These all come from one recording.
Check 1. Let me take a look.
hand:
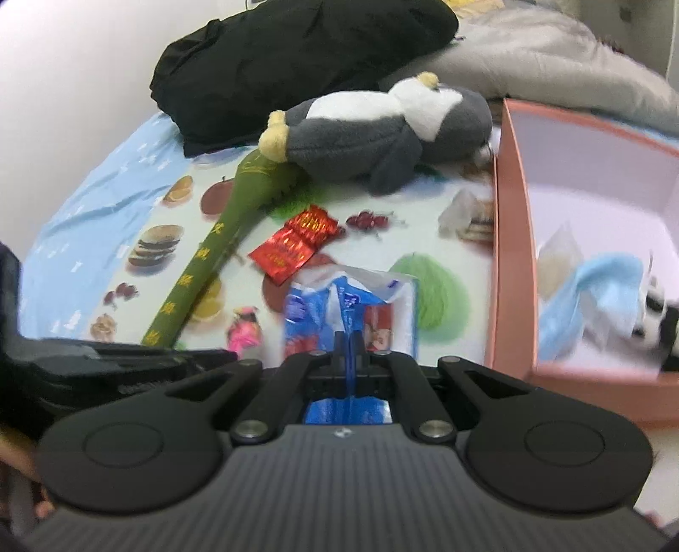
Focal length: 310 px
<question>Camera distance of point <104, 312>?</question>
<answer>33.8 centimetres</answer>
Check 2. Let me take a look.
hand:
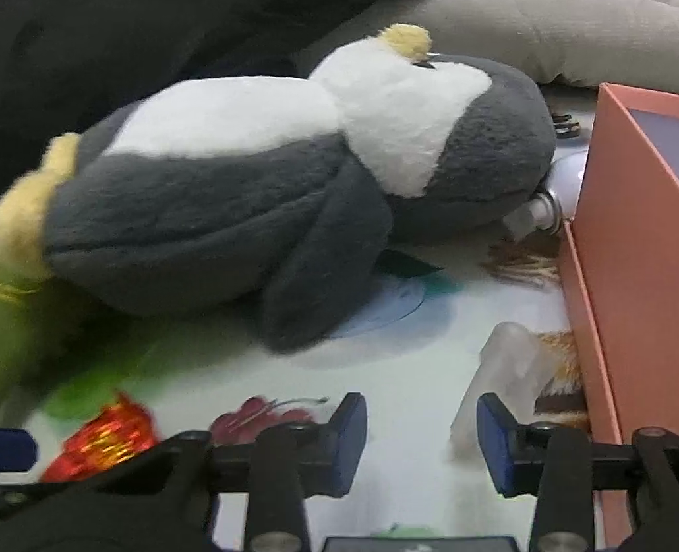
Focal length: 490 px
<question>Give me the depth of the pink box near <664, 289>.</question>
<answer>13.8 centimetres</answer>
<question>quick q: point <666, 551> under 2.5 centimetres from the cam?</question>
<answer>No</answer>
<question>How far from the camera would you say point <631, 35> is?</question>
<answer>38.8 centimetres</answer>
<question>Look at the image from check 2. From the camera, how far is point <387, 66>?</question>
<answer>24.8 centimetres</answer>
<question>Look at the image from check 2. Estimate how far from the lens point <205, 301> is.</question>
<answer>23.5 centimetres</answer>
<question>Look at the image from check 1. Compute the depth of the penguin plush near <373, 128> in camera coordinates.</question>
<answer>35.9 centimetres</answer>
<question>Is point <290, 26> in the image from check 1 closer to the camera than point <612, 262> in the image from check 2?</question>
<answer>No</answer>
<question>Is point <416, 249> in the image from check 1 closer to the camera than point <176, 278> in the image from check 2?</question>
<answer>No</answer>
